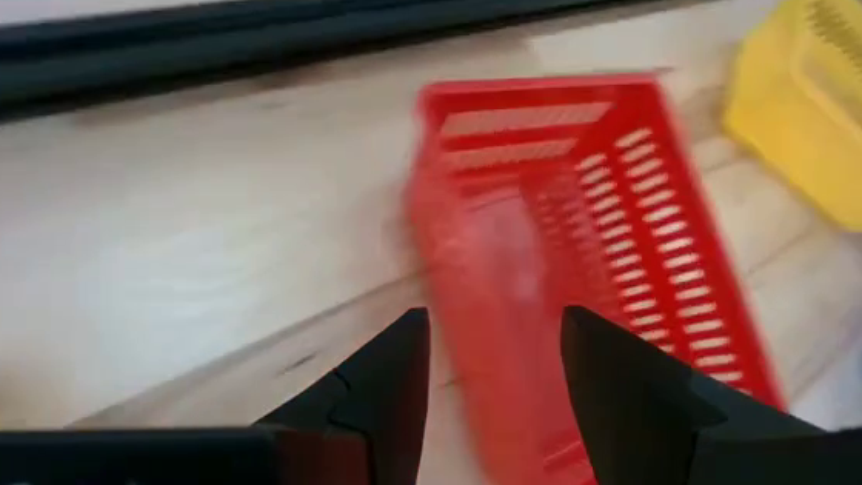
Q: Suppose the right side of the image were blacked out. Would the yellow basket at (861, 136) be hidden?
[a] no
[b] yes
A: b
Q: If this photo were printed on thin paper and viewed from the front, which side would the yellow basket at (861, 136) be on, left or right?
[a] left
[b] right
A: b
